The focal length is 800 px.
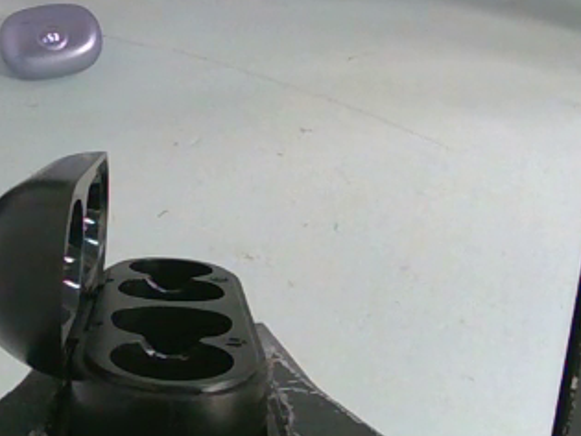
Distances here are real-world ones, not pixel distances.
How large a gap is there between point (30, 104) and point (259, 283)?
0.18 metres

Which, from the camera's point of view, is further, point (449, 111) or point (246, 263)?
point (449, 111)

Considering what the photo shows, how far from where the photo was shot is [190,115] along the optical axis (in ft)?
1.63

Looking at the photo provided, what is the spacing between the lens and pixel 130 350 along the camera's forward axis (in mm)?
103

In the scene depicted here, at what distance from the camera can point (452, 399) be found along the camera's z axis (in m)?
0.44

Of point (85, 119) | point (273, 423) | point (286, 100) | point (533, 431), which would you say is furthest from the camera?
point (286, 100)

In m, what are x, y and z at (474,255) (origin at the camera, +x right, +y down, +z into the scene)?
(0.107, 0.023, 0.489)

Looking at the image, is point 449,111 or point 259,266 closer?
point 259,266

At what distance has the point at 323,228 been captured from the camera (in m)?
0.48

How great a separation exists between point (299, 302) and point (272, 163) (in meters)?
0.09

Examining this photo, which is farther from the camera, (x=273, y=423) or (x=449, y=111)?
(x=449, y=111)

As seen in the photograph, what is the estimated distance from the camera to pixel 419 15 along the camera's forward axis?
58.0 centimetres

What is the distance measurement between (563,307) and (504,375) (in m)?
0.06

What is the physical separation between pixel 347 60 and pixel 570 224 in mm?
176

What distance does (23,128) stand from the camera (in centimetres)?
46.9

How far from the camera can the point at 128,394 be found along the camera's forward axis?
9.1cm

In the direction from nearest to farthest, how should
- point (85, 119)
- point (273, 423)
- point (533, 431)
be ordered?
point (273, 423)
point (533, 431)
point (85, 119)

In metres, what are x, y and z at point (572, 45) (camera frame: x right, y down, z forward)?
(0.195, -0.121, 0.593)

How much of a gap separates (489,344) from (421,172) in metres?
0.12

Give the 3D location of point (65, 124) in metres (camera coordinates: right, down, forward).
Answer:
(-0.139, -0.057, 0.476)

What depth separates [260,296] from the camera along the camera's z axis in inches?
17.59

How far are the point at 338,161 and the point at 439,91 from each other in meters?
0.10

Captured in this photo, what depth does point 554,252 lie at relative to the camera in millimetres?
501
